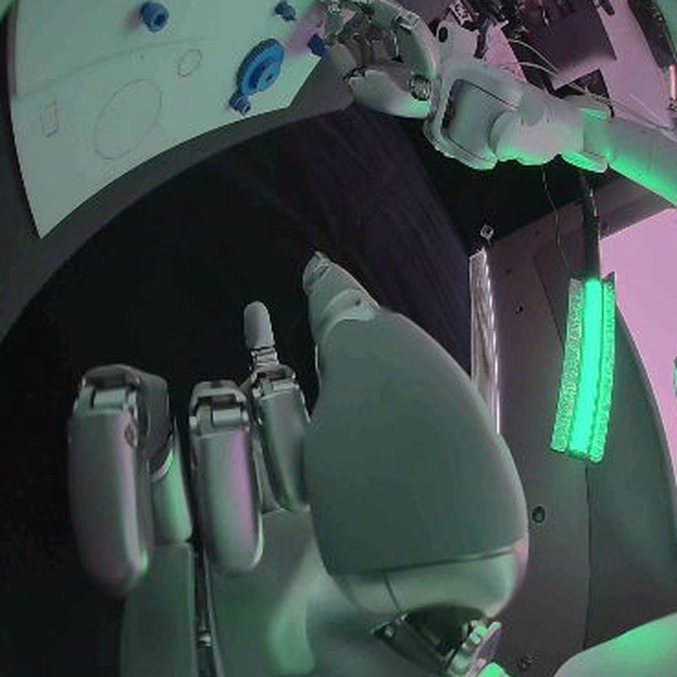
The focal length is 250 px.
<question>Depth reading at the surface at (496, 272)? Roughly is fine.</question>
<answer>8 feet</answer>
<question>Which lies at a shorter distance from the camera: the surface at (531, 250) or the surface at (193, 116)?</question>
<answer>the surface at (193, 116)</answer>
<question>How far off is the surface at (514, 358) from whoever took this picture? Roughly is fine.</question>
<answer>6 feet</answer>
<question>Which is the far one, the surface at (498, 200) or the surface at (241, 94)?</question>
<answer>the surface at (498, 200)</answer>
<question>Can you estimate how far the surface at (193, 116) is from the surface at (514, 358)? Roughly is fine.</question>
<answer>7 feet</answer>
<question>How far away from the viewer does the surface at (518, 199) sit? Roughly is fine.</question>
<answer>8 feet</answer>
